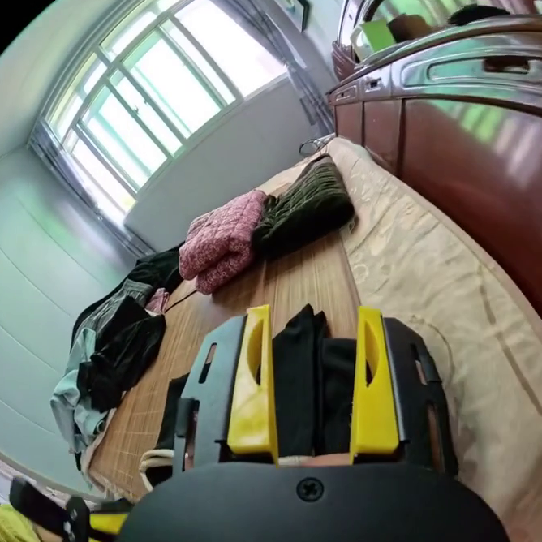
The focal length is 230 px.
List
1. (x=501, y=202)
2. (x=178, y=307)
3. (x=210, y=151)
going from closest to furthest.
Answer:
(x=501, y=202) < (x=178, y=307) < (x=210, y=151)

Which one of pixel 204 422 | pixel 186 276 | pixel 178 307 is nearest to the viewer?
pixel 204 422

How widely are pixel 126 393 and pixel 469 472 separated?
946 millimetres

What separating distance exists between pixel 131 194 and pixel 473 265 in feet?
8.544

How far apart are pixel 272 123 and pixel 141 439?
1970 mm

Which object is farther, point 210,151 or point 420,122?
point 210,151

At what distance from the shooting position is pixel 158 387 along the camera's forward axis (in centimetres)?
53.3

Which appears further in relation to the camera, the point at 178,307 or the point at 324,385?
the point at 178,307

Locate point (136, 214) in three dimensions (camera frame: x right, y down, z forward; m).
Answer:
(-1.376, -0.613, 2.139)

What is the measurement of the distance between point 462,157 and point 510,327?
0.203 metres

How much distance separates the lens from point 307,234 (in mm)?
517

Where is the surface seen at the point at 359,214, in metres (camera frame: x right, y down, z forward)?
(0.180, -0.124, 0.452)

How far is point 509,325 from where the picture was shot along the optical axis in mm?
102

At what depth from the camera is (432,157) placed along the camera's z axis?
26.0cm

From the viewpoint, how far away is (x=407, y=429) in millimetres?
48

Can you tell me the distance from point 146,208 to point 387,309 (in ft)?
7.882

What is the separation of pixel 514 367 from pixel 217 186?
82.68 inches

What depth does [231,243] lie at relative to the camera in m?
0.563

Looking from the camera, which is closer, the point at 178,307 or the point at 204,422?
the point at 204,422

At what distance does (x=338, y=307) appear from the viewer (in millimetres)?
334

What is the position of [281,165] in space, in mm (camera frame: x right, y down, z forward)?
(64, -856, 1781)

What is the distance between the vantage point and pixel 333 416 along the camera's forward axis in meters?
0.191

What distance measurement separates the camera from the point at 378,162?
1.601ft
